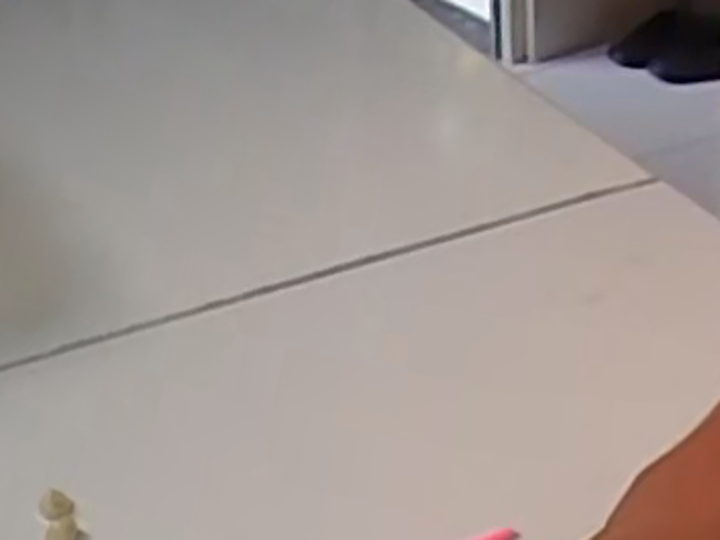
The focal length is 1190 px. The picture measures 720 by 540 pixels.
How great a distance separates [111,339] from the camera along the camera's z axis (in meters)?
0.418

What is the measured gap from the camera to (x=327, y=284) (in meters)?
0.431

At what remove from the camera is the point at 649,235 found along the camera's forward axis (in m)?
0.450

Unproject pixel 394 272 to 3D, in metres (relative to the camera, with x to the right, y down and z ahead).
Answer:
(0.012, 0.000, 0.437)

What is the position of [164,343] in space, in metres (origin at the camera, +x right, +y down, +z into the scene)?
(-0.068, 0.025, 0.418)

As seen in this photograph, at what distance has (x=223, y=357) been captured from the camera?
41.7 cm

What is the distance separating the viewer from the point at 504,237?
1.485 ft

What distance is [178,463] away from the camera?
1.278ft

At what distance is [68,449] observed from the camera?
38.5 cm

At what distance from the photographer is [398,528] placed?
386 millimetres

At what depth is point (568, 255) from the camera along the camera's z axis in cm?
43.8
